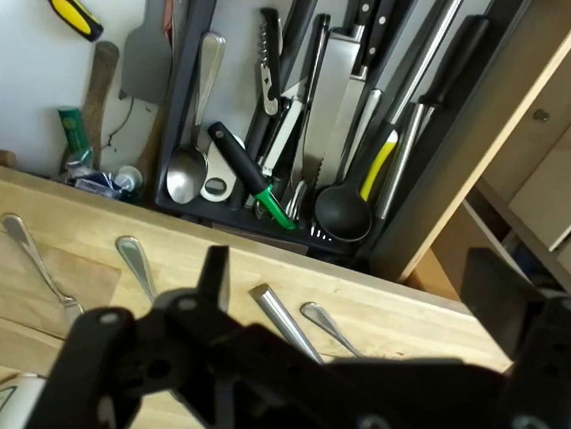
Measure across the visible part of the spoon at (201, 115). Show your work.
True span ≈ 22.1 cm
Edges: (178, 203), (223, 37)
Span in the image = √((223 - 178)² + (203 - 37)²) = 172 px
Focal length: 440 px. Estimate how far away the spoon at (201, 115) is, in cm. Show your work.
Distance from the camera = focal length · true span / span in the image = 440 · 22.1 / 172 = 56.5 cm
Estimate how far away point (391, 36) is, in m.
0.50
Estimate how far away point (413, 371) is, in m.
0.09
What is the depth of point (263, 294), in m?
0.46
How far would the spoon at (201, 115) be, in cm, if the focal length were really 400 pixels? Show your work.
Distance from the camera = focal length · true span / span in the image = 400 · 22.1 / 172 = 51.4 cm
